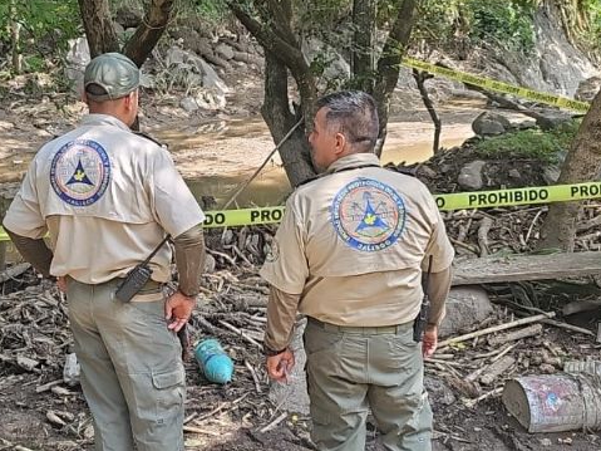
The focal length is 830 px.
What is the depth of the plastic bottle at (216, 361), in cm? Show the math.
Edge pixels: (198, 340), (228, 383)
True span ~ 31.2 cm
Span in the image = sqrt((228 - 198)**2 + (383 - 340)**2) = 52 px
Distance from the camera = focal length * true span / span in the image = 830 * 31.2 / 52 = 498.0 cm
